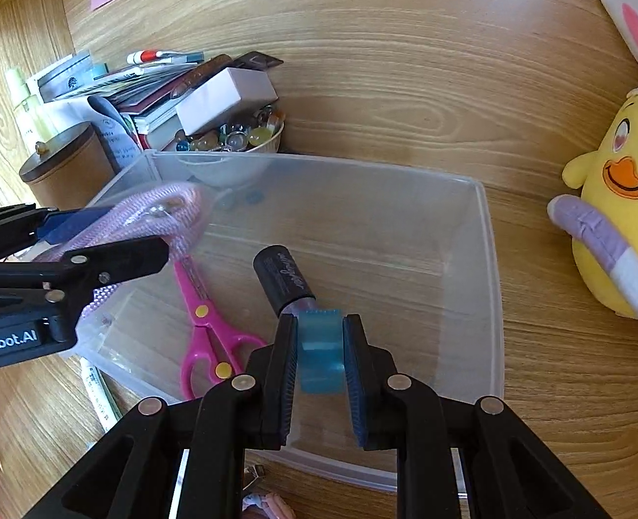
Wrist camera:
Question: between the point at [459, 287] and the point at [432, 100] which is further from camera
Answer: It's the point at [432, 100].

Question: Could you tell me how far apart the point at [432, 100] and the point at [459, 287] really are in centimeters?
Answer: Estimated: 17.2 cm.

Question: Find which of the point at [386, 154] and the point at [412, 342] lies farther from the camera.
Answer: The point at [386, 154], I'd say.

Question: Does the camera see the point at [448, 204] at a greater distance than the point at [95, 77]?
Answer: nope

Question: Measure how far the point at [506, 326] and the point at [95, 77] are from each other. Answer in centimeters.
Answer: Roughly 49.9 cm in a straight line.

